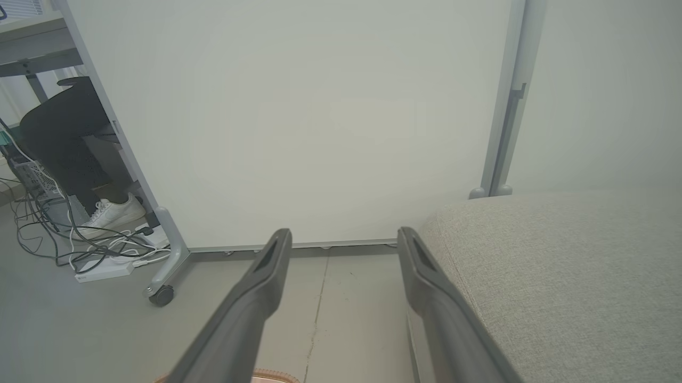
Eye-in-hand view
Query: Depth of the spot at pixel (601, 49) from the viewer?
Result: 54.7cm
Query: please estimate depth for the spot at pixel (610, 203)
Result: 38.4cm
Query: What distance separates the spot at pixel (62, 176) from the camera?
Result: 104.2cm
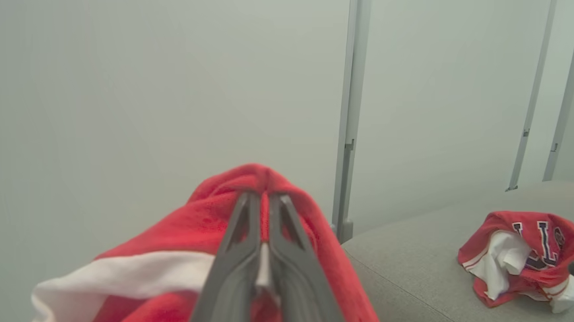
Query: Depth of the spot at pixel (91, 14) from the viewer?
Result: 55.5cm
Query: please estimate depth for the spot at pixel (436, 68)
Result: 109.0cm
Query: What distance separates the spot at pixel (70, 290) from the camera?
Result: 9.1cm
